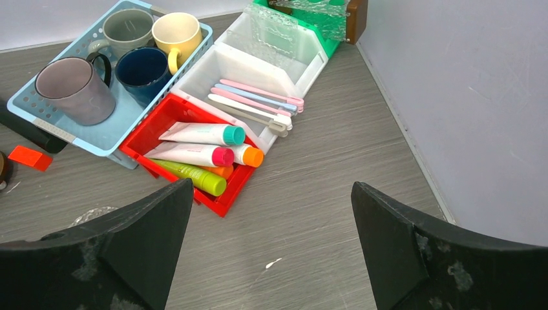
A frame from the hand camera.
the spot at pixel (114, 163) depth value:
480 millimeters
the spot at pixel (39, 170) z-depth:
468 millimeters
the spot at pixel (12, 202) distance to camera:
449 millimeters
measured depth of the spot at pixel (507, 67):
334 millimeters
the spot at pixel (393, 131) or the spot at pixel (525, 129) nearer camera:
the spot at pixel (525, 129)
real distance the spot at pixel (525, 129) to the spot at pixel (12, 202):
741 millimeters
